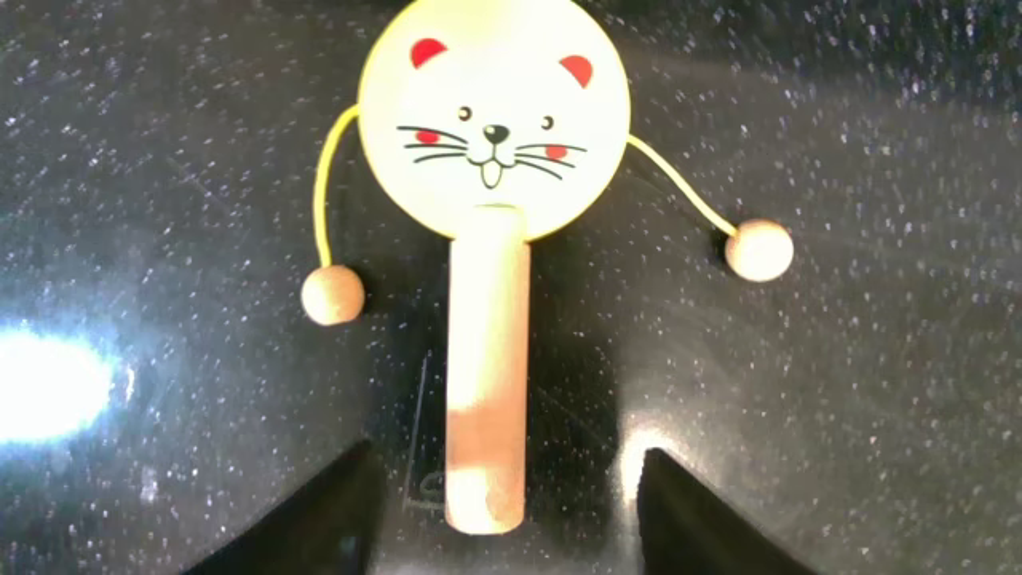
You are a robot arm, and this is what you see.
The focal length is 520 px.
The length of the straight handle is about 6 centimeters.
The photo places the straight handle at a depth of 9 centimeters.
